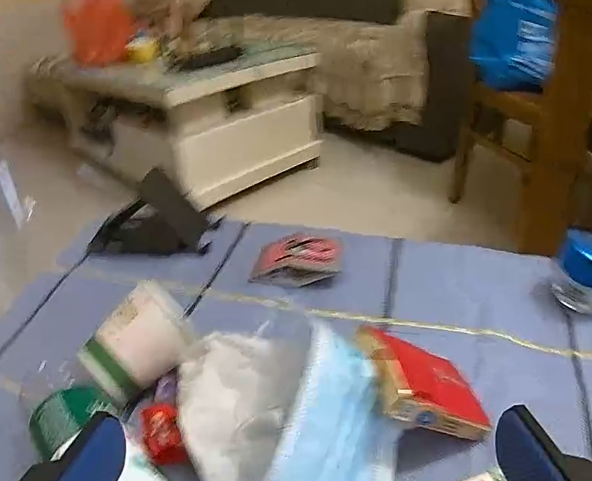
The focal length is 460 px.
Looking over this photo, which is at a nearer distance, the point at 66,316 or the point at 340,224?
the point at 66,316

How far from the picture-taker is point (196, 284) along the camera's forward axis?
41.8cm

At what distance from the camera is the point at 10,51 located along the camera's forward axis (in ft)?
8.360

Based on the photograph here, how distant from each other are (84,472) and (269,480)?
12.9 centimetres

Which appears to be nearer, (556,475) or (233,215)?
(556,475)

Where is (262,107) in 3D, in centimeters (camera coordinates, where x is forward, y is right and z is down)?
(150.2, -11.3, -44.8)

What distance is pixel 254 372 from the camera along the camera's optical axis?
28.0 centimetres

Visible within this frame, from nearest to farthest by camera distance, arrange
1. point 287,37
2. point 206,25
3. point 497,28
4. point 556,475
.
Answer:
1. point 556,475
2. point 497,28
3. point 287,37
4. point 206,25

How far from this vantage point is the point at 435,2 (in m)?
1.857

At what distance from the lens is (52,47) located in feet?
9.012

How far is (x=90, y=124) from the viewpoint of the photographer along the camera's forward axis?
6.103ft

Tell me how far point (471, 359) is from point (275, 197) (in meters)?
1.242

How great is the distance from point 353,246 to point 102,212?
1.367 m

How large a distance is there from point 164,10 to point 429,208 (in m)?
1.367

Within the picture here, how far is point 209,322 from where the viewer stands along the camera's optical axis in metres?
0.373

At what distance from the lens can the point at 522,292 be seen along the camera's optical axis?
1.250ft

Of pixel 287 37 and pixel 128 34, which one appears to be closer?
pixel 128 34

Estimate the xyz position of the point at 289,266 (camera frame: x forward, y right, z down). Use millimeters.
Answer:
(412, -6, 23)

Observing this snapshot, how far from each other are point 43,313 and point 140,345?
0.175 m

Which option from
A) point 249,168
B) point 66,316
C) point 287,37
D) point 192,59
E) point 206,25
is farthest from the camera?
point 206,25

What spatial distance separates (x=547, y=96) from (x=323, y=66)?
1.245 meters

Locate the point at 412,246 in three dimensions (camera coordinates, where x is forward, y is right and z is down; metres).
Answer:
(0.444, 0.115, 0.005)

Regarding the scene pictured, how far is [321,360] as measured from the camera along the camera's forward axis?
0.220 m
